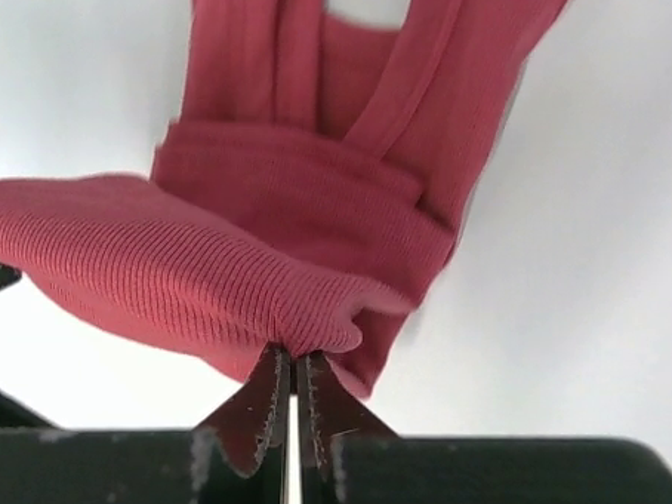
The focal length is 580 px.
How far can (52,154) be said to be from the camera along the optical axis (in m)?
0.345

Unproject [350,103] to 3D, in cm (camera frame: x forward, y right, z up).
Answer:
(26.9, 0.6, 6.7)

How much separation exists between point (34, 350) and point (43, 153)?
5.52 inches

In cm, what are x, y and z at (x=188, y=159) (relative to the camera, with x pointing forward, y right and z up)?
(29.0, -7.2, 4.6)

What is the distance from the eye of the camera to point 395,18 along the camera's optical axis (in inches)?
10.01

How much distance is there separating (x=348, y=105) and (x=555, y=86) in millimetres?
85

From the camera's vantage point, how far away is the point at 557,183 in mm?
247

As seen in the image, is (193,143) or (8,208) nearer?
(8,208)

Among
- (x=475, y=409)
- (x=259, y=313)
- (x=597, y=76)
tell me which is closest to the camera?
(x=259, y=313)

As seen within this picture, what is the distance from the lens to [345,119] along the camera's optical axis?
271 millimetres

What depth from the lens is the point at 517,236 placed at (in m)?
0.258

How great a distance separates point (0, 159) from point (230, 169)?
0.179 metres

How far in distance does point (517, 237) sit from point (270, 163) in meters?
0.114

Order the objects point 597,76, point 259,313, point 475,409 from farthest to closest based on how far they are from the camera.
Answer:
point 475,409
point 597,76
point 259,313

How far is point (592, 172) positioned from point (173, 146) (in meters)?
0.189

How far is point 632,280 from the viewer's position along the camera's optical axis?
24.6cm

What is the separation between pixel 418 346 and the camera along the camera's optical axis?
0.950 feet

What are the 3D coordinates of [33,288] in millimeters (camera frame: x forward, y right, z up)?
(381, -200, -23)

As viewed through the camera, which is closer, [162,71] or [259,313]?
[259,313]

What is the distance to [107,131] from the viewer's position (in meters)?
0.326

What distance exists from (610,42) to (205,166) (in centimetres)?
17.8

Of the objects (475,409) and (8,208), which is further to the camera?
(475,409)

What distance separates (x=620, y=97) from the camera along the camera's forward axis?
0.758 feet
